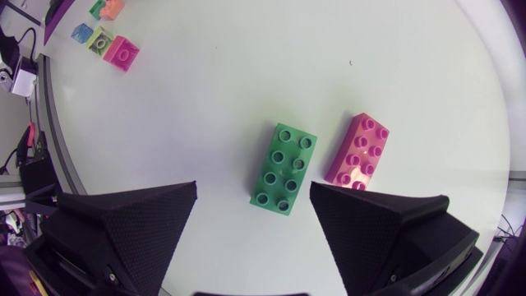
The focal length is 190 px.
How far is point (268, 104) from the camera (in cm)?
15.6
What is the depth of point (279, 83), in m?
0.157
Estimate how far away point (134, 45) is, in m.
0.158
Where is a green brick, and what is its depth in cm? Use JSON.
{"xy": [289, 153], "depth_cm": 13.4}
